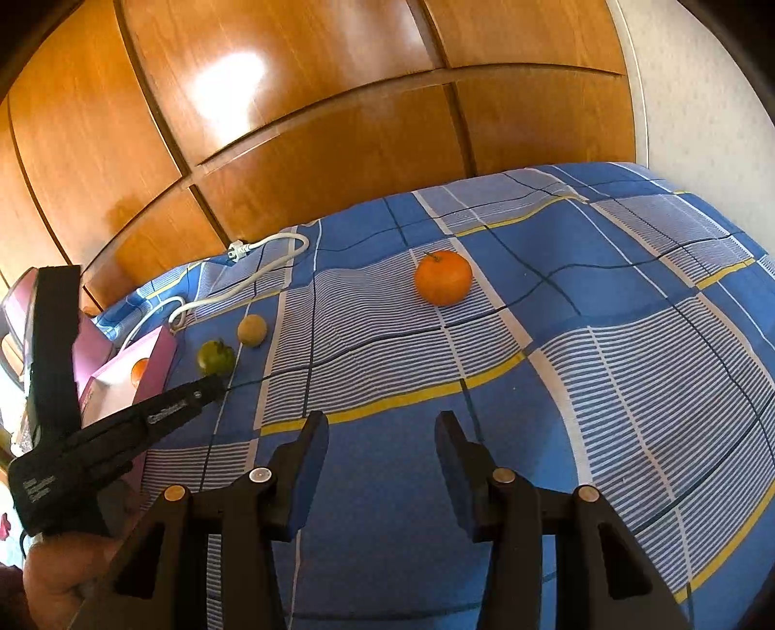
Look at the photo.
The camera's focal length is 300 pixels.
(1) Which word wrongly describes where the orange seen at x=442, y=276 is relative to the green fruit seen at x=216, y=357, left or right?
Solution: left
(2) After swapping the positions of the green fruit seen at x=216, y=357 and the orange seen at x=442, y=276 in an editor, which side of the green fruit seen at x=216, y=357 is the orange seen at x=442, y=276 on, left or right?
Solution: left
